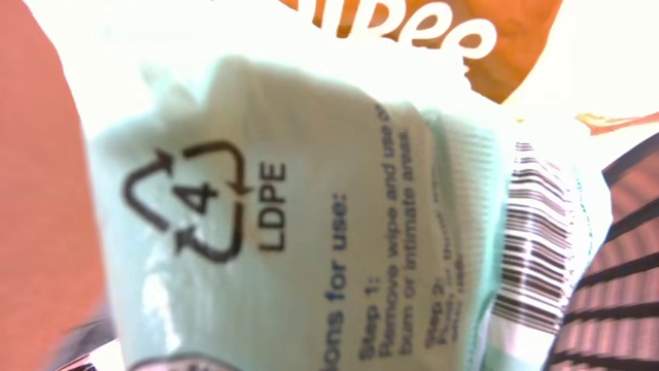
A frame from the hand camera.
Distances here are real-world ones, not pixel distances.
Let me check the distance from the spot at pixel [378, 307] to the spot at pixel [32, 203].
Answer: Around 14.1 inches.
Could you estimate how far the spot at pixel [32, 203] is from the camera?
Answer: 11.6 inches from the camera.
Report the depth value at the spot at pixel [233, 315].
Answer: It's about 2.2 inches away.
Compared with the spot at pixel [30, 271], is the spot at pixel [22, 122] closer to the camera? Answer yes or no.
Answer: yes
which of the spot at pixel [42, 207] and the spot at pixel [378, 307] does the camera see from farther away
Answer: The spot at pixel [42, 207] is further.
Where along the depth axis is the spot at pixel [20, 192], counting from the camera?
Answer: It's about 11.3 inches away.
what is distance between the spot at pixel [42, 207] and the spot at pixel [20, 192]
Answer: That's roughly 0.8 inches.
